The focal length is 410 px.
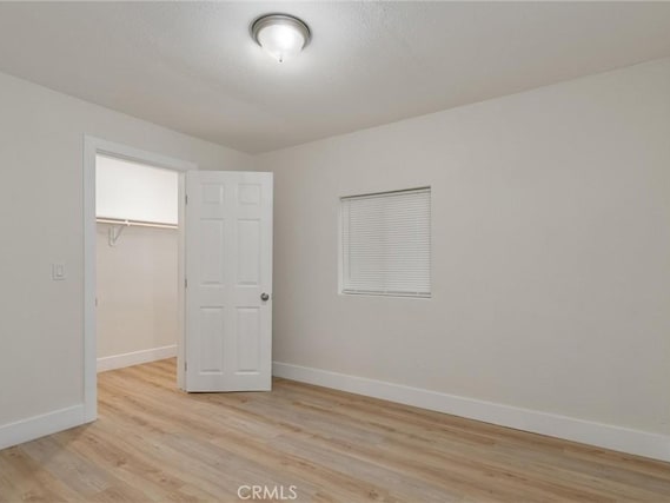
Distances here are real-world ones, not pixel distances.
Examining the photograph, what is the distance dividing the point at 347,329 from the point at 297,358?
0.76 m

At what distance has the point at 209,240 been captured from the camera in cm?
398

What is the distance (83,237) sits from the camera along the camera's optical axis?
10.5 ft

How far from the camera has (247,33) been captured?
2.30 m

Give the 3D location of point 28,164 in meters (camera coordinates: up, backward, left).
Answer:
(0.62, -2.88, 2.16)

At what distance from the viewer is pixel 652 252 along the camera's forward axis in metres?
2.61

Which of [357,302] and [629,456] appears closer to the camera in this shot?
[629,456]

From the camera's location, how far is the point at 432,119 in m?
3.53

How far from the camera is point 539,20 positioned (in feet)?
7.17

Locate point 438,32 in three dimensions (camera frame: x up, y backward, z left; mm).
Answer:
(1231, -2307, -581)

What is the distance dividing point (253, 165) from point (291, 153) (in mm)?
600

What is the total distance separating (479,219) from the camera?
3.27m

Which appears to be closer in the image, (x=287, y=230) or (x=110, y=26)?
(x=110, y=26)

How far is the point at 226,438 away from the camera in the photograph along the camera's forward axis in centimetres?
284

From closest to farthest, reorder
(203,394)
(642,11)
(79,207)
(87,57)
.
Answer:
(642,11) → (87,57) → (79,207) → (203,394)

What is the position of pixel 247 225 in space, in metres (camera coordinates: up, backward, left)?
(0.26, -4.03, 0.86)

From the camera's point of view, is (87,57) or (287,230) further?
(287,230)

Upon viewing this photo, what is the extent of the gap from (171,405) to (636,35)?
4.19 meters

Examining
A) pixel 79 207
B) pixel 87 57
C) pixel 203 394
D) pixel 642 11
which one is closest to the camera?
pixel 642 11

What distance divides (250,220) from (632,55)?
3196mm

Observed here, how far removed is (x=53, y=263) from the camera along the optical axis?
3.01 meters

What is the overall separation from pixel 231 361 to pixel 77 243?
171 centimetres

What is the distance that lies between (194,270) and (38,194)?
1417 mm
